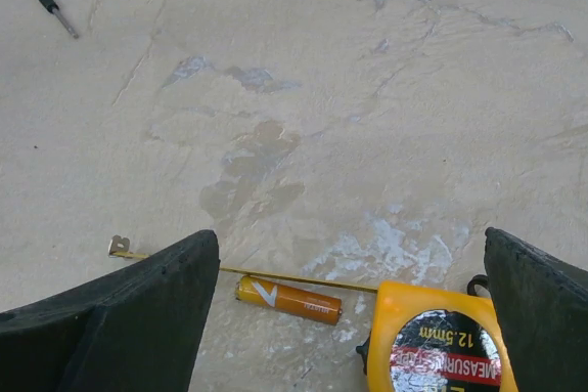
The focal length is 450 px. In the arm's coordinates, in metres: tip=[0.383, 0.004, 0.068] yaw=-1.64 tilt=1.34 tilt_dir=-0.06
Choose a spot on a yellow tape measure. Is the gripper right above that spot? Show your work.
Yellow tape measure: pixel (442, 346)
Where the gripper would land: (353, 281)
Gap right in the picture ≈ 0.032 m
Gap up in the picture ≈ -0.029 m
Picture right, in the arm's axes = (cos(yaw), sin(yaw)) = (cos(-1.64), sin(-1.64)) = (-0.069, -0.998)
Picture up, in the arm's axes = (-sin(yaw), cos(yaw)) = (0.998, -0.069)
Move = gap right × picture right + gap up × picture up = 0.032 × (-0.069, -0.998) + (-0.029) × (0.998, -0.069) = (-0.031, -0.030) m
Goal = tip + move = (0.383, 0.004) + (-0.031, -0.030) = (0.352, -0.026) m
Distance to move = √((-0.031)² + (-0.030)²) = 0.043 m
Lined up (within 0.02 m)? 0.043 ≥ 0.02, so no
